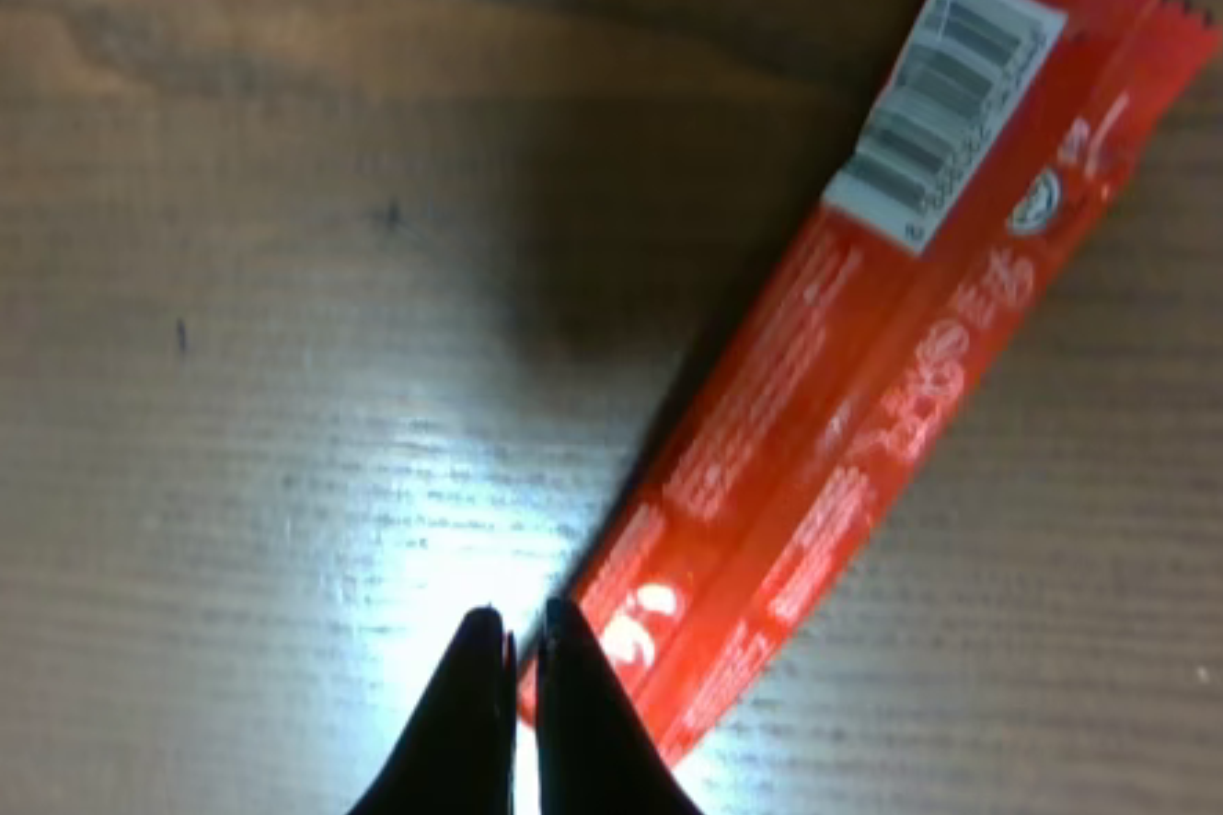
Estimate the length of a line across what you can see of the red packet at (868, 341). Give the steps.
Physical size: about 2.9 cm
Edges: (776, 276), (959, 406)
Apparent size = sqrt((959 - 776)^2 + (406 - 276)^2) = 224 px
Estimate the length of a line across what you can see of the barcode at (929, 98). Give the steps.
Physical size: about 1.4 cm
Edges: (893, 78), (994, 135)
Apparent size = sqrt((994 - 893)^2 + (135 - 78)^2) = 116 px
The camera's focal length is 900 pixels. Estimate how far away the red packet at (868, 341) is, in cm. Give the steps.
Depth = focal length * physical size / apparent size = 900 * 2.9 / 224 = 11.7 cm
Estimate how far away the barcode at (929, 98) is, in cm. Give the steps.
Depth = focal length * physical size / apparent size = 900 * 1.4 / 116 = 10.9 cm
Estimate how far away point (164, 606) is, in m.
0.148
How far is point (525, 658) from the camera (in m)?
0.140
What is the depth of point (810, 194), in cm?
12.0
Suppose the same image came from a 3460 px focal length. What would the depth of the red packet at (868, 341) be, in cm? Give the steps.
Depth = focal length * physical size / apparent size = 3460 * 2.9 / 224 = 44.8 cm
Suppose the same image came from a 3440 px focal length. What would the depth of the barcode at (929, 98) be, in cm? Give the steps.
Depth = focal length * physical size / apparent size = 3440 * 1.4 / 116 = 41.5 cm
